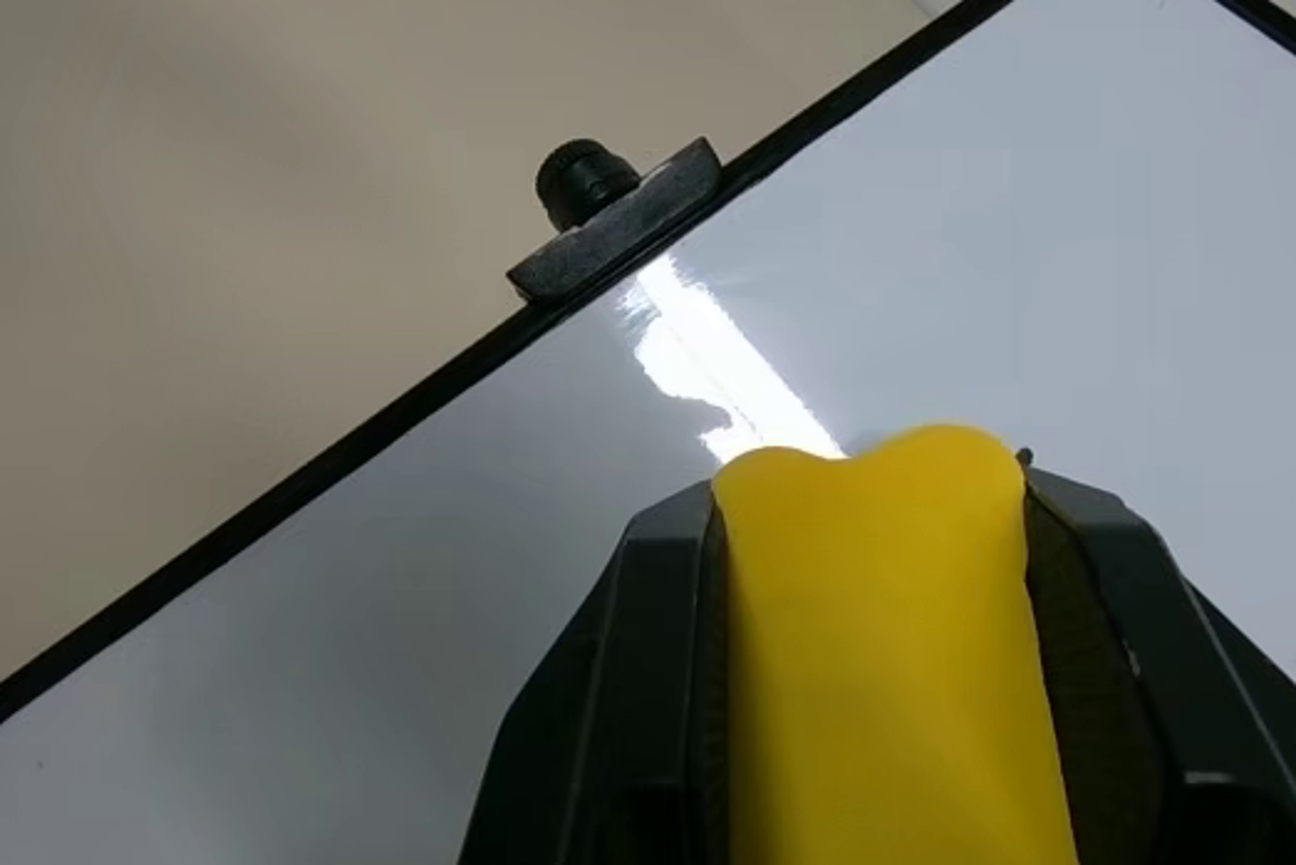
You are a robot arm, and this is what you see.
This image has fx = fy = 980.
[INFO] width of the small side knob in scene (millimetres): 12
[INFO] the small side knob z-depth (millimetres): 130
